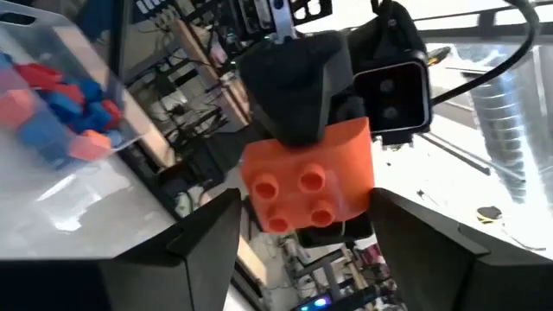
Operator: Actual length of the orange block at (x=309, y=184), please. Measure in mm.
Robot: 47
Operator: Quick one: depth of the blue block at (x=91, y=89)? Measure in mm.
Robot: 405
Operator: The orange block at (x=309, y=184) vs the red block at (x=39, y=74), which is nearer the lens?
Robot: orange block
